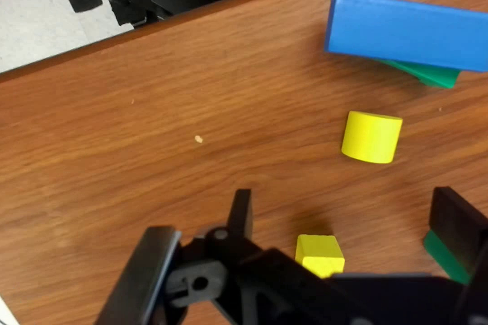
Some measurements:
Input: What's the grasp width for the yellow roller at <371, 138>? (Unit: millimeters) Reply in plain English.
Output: It measures about 34 mm.
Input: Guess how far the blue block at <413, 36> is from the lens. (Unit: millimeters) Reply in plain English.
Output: 161 mm, roughly.
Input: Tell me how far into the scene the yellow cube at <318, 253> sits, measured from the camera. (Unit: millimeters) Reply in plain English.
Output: Maybe 217 mm.
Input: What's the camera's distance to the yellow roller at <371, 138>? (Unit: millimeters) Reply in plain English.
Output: 208 mm, roughly.
